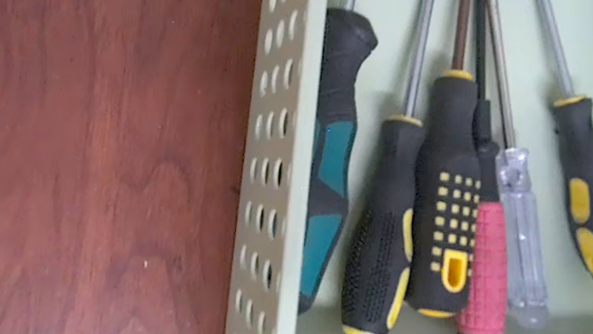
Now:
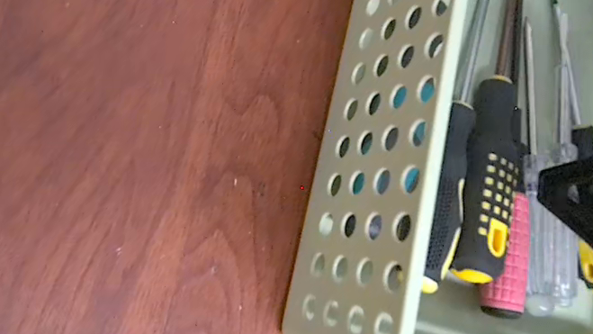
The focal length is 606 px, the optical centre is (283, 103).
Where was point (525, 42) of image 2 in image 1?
[491, 14]
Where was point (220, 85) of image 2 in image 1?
[110, 166]
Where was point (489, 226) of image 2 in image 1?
[443, 259]
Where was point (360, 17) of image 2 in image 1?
[262, 53]
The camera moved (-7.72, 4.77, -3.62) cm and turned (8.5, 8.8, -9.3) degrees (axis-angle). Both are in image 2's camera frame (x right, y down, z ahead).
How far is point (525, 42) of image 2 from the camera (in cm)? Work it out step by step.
In image 1: (491, 14)
Lens distortion: small
Corrected for the turn = (491, 14) rotated by (-8.5, -8.8, 9.3) degrees = (394, 132)
Parallax in x = 394 - 525 = -131 px
Pixels from centre = 394 - 283 = 111 px
Depth = (focal length * move right - pixels from centre * move ahead) / parallax = (606 * (-7.72) - 111 * (-3.62)) / (-131) = (-4678.32 - (-401.82)) / (-131) = -4276.5 / (-131) = 32.6 cm
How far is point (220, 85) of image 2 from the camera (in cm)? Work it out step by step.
In image 1: (110, 166)
Lens distortion: small
Corrected for the turn = (110, 166) rotated by (-8.5, -8.8, 9.3) degrees = (-18, 226)
Parallax in x = -18 - 220 = -238 px
Pixels from centre = -18 - 283 = -301 px
Depth = (focal length * move right - pixels from centre * move ahead) / parallax = (606 * (-7.72) - (-301) * (-3.62)) / (-238) = (-4678.32 - 1089.62) / (-238) = -5767.94 / (-238) = 24.2 cm
